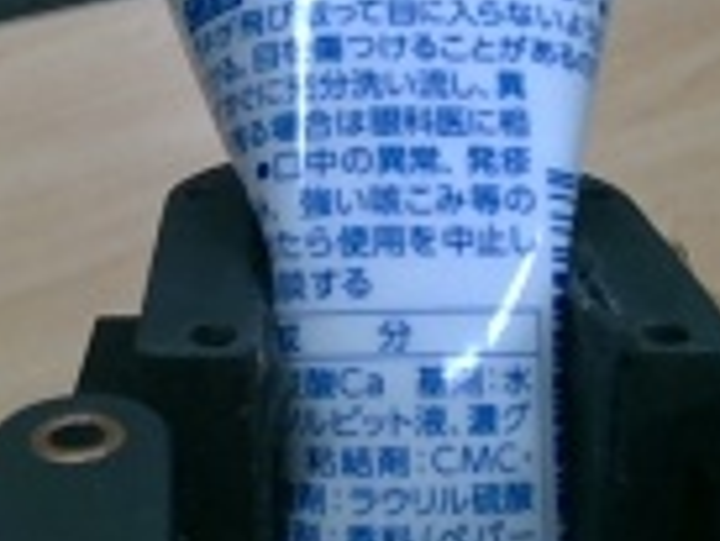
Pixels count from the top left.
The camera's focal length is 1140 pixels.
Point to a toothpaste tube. [391, 91]
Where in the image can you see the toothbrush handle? not in this picture
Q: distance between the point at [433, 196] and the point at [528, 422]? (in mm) roughly 18 millimeters
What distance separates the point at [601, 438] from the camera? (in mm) roughly 82 millimeters
